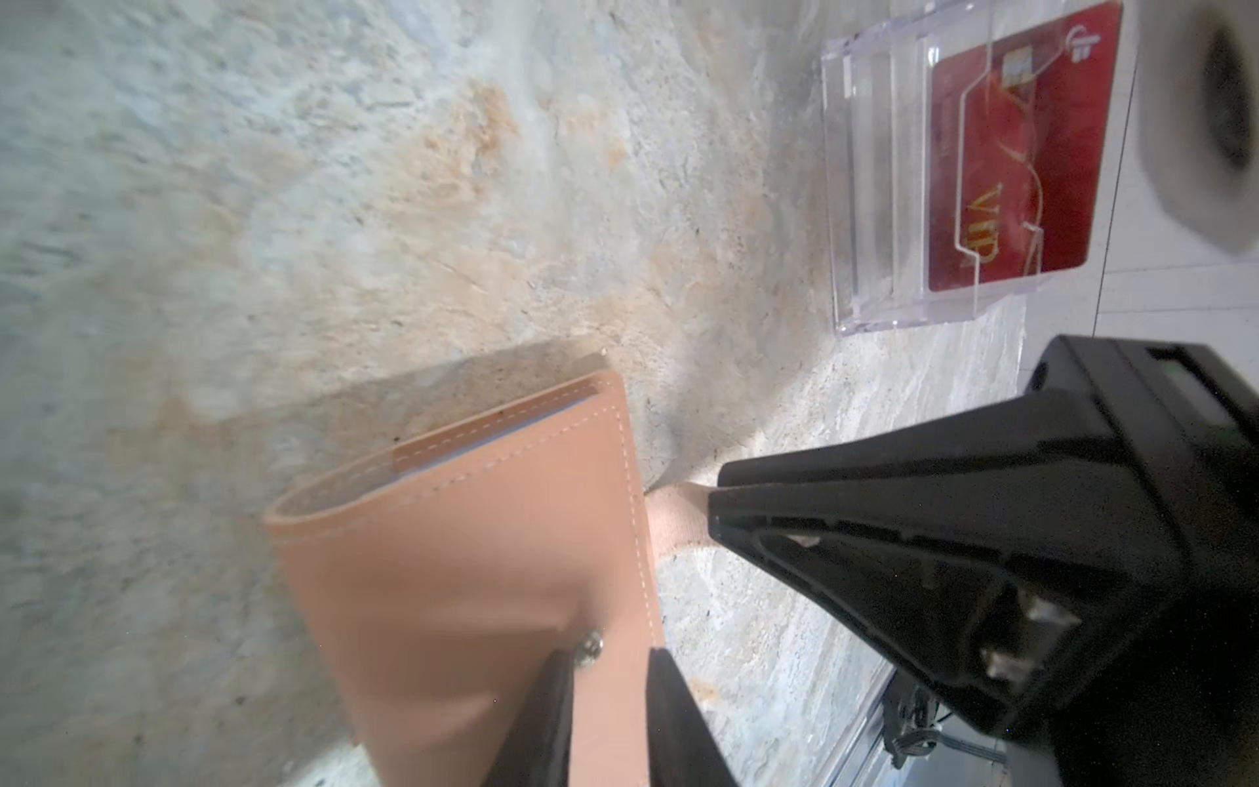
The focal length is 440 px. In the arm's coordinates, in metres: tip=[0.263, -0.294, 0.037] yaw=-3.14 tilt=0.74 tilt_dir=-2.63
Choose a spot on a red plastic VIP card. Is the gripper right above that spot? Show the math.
Red plastic VIP card: at (1015, 156)
Going straight down, the gripper lands at: (560, 627)
Offset right in the picture: about 0.179 m
Offset up in the picture: about 0.132 m
Picture right, in the arm's axes = (cos(yaw), sin(yaw)) = (cos(-3.14), sin(-3.14)) = (-1.000, -0.002)
Picture up, in the arm's axes = (-sin(yaw), cos(yaw)) = (0.002, -1.000)
Move = offset right * picture right + offset up * picture up = 0.179 * (-1.000, -0.002) + 0.132 * (0.002, -1.000) = (-0.179, -0.132) m
Goal = tip + move = (0.263, -0.294) + (-0.179, -0.132) = (0.084, -0.426) m
Length of the move = sqrt((-0.179)^2 + (-0.132)^2) = 0.222 m
Lined up (within 0.02 m)? 0.222 >= 0.02, so no
